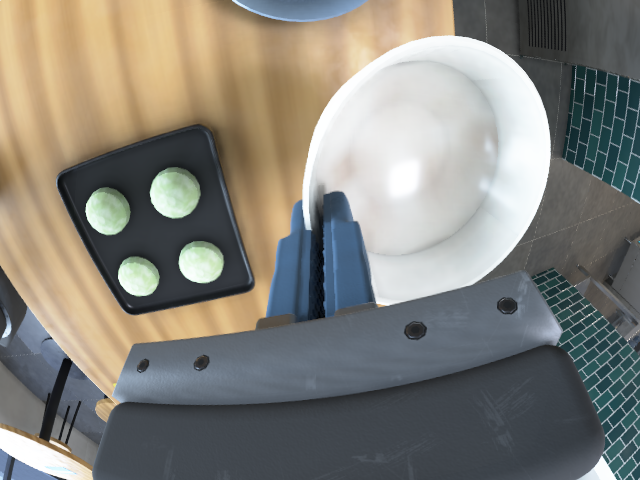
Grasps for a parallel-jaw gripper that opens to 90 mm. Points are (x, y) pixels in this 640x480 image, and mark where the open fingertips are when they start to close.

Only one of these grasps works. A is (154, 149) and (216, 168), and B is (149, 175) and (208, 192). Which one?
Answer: B

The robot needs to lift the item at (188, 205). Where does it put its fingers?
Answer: [[146, 173], [207, 203]]

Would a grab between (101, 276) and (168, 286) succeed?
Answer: No

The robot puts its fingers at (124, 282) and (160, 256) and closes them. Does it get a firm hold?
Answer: Yes

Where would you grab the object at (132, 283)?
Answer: [[114, 257], [167, 281]]

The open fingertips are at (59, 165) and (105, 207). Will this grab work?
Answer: No

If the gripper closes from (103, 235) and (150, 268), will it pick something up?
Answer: No

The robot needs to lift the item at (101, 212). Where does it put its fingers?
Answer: [[88, 184], [135, 226]]

